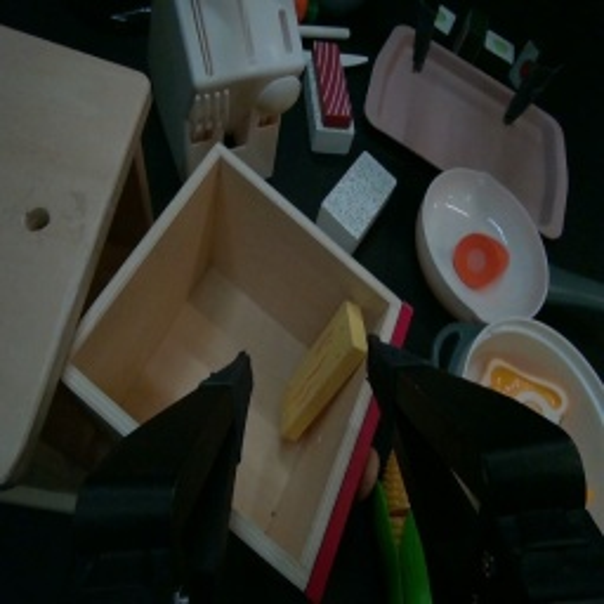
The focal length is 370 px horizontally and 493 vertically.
Tell me how far into the scene the spot at pixel (95, 503) sits, measured from the camera. Tell me briefly. -> About 0.070 meters.
What's the camera's distance to the spot at pixel (553, 475)? Tell me briefly. -> I'd estimate 0.072 meters.
Please tell me the depth of the spot at pixel (116, 506) as seen from the camera. Tell me briefly. -> I'd estimate 0.069 meters.
what is distance between the spot at pixel (553, 475) and the spot at pixel (116, 506)
Tell me briefly. -> 0.085 meters
How far is the spot at pixel (168, 532) to the spot at pixel (107, 543)? Tell me briefly. -> 0.012 meters or so.
